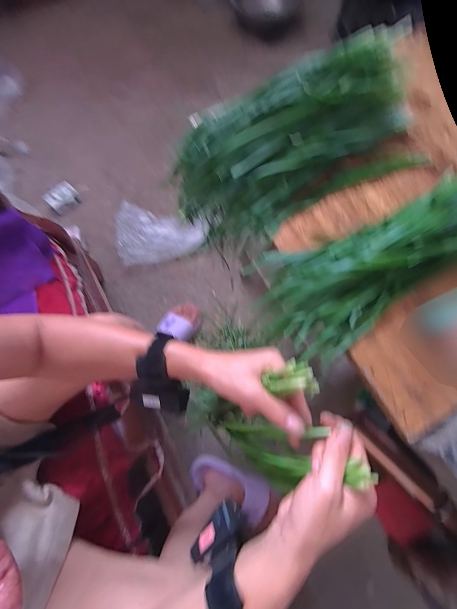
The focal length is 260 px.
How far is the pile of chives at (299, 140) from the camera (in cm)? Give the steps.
Endpoints: (177, 201), (403, 91)
True size ≈ 37.9 cm
Apparent size = √((403 - 177)² + (201 - 91)²) = 251 px
Depth = focal length × true size / apparent size = 260 × 37.9 / 251 = 39.3 cm
